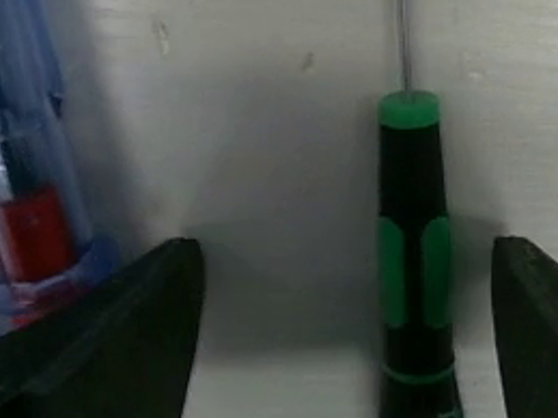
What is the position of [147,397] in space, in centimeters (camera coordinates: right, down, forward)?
(-1.8, 2.6, 12.0)

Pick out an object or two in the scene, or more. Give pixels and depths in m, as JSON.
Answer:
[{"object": "black-and-green screwdriver", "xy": [414, 324], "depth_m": 0.145}]

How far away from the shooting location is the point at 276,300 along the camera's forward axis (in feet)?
0.512

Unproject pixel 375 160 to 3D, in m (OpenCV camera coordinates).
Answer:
(0.017, -0.008, 0.142)

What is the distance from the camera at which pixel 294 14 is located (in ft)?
0.430

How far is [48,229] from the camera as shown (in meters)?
0.136

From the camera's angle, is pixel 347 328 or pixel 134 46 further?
pixel 347 328

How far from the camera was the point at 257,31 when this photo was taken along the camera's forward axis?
0.435 feet

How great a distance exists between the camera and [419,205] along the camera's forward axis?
0.137 metres

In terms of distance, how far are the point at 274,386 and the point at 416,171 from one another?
0.055 meters

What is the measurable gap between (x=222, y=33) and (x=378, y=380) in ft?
0.240

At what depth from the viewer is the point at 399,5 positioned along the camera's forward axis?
0.129 metres

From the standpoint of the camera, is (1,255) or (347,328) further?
(347,328)

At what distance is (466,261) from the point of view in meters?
0.151

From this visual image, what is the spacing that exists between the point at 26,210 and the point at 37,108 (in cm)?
1.6

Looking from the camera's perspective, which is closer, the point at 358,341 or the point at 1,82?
the point at 1,82

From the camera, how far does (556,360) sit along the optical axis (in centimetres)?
9.2

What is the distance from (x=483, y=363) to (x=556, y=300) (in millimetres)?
58
